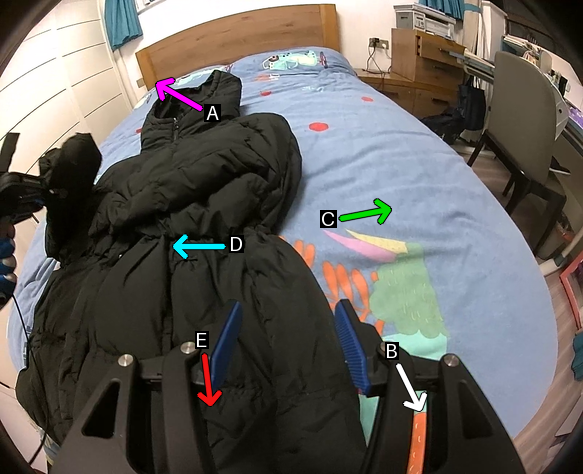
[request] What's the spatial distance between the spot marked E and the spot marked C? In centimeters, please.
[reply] 28.4 cm
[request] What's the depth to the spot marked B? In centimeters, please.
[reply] 13.7 cm
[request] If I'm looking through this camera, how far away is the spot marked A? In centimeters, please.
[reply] 123.4 cm
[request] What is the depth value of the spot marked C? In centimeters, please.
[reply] 26.5 cm
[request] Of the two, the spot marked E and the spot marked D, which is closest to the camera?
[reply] The spot marked E
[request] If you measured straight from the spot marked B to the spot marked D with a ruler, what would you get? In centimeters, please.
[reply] 30.3 cm
